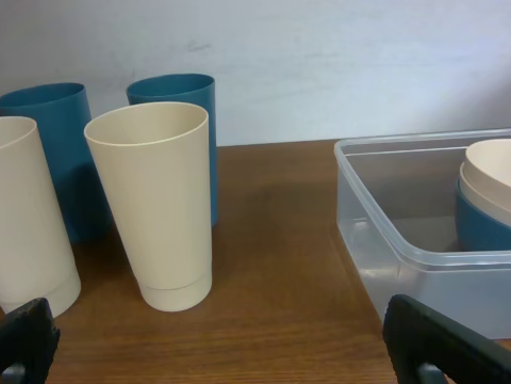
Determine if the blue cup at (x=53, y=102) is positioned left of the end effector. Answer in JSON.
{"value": true}
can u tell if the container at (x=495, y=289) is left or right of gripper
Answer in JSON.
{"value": "right"}
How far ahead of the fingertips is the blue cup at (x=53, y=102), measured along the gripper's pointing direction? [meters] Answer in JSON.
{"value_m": 0.257}
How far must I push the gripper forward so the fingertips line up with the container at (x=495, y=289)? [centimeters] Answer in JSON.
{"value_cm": 10.4}
